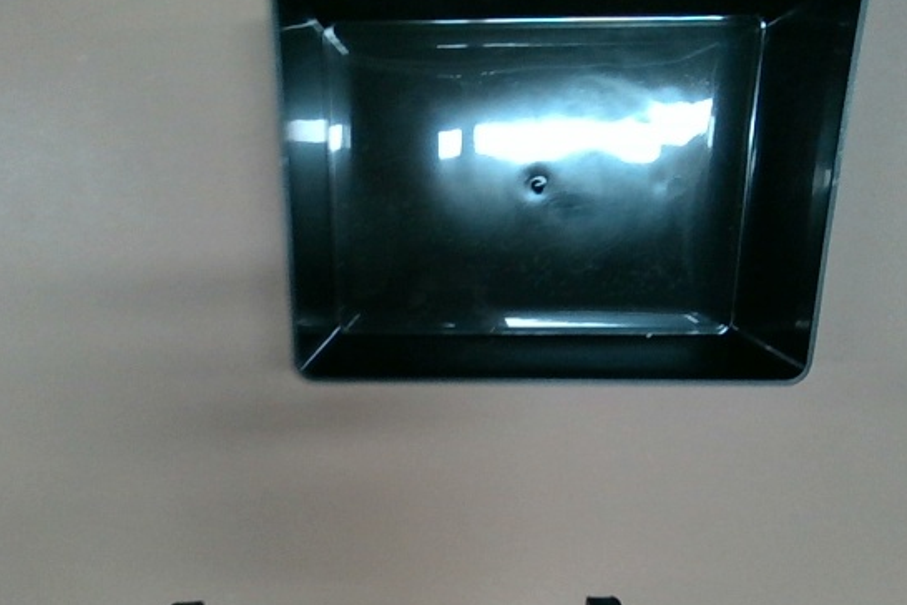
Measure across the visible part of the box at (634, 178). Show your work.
True span ≈ 32.6 cm
Edge pixels: (284, 178), (838, 178)
Span in pixels = 838 − 284 = 554 px
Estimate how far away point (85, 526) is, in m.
0.557
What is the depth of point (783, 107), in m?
0.415
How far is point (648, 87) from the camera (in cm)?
44.3
